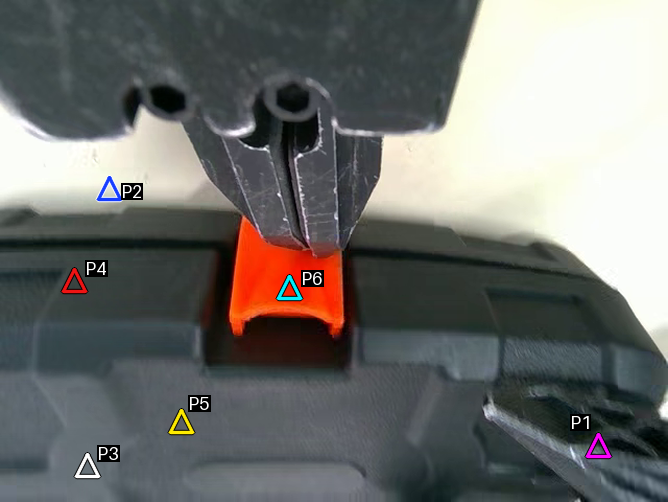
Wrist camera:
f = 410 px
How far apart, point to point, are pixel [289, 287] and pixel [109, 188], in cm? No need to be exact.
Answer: approximately 8 centimeters
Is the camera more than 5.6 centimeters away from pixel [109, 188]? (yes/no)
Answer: yes
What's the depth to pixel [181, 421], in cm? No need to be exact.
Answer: approximately 11 centimeters
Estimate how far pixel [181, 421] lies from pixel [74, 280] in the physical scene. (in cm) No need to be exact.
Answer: approximately 4 centimeters
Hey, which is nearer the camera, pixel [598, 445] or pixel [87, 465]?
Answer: pixel [598, 445]
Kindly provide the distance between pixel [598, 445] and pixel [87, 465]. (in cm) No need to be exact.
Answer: approximately 13 centimeters
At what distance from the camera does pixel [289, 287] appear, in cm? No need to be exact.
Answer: approximately 10 centimeters
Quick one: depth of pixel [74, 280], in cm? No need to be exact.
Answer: approximately 10 centimeters
